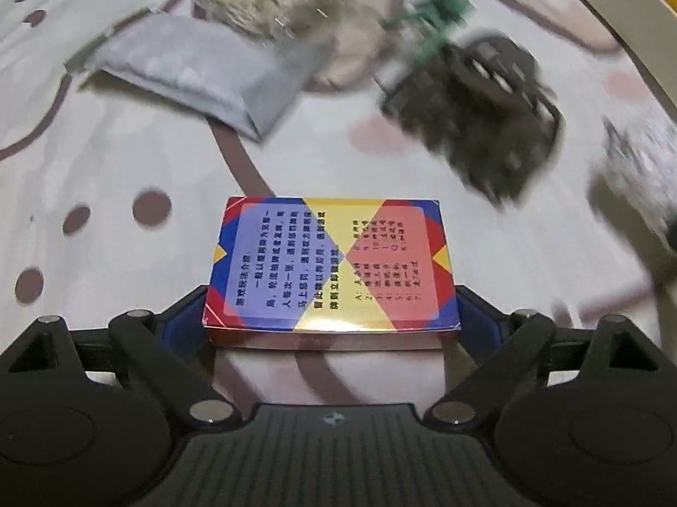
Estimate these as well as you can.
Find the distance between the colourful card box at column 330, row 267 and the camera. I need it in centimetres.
13.2 centimetres.
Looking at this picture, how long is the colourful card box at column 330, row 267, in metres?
0.079 metres.
